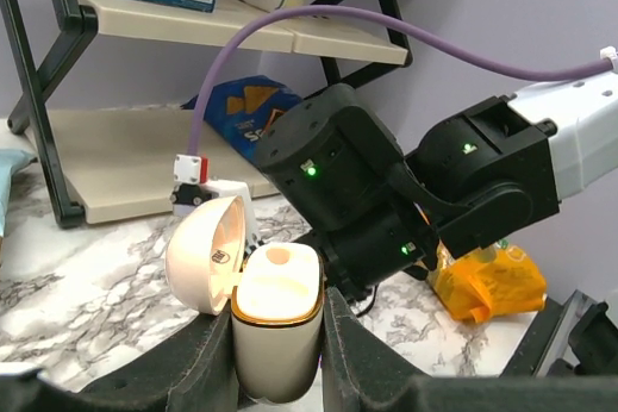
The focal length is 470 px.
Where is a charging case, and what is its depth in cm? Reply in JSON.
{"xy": [273, 291], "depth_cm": 11.8}
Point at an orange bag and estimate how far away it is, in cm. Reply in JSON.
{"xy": [495, 281], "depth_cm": 58.7}
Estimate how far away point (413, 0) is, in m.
0.75
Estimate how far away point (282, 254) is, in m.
0.14
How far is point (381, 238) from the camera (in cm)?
28.8
